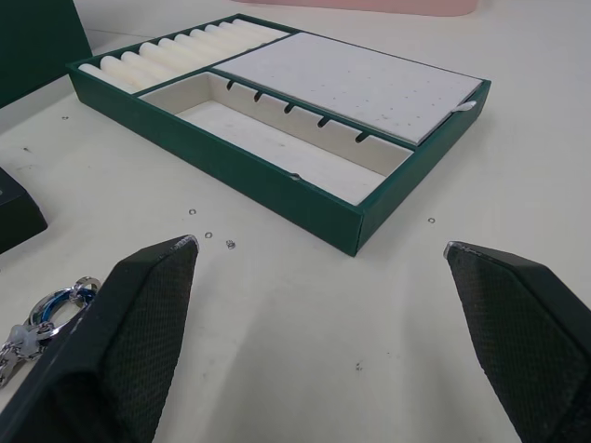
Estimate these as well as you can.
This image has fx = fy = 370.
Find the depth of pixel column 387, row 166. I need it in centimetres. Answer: 17.9 centimetres
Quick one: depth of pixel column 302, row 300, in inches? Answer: 5.2 inches
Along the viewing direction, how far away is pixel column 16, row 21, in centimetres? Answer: 22.2 centimetres
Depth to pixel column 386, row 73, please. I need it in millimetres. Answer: 229 millimetres
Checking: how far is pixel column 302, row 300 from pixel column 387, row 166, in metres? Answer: 0.084 metres
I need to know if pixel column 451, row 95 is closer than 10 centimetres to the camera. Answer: nope
